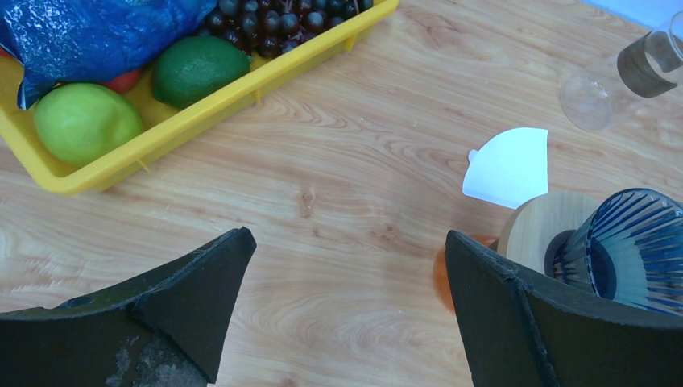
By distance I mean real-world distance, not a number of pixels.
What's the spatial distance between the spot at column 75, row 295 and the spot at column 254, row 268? 14.8 cm
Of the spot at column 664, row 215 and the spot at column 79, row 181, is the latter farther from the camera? Yes
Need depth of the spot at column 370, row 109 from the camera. 39.9 cm
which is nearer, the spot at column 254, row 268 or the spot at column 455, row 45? The spot at column 254, row 268
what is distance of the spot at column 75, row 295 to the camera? 29.0 cm
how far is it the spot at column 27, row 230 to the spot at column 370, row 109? 34.3 cm
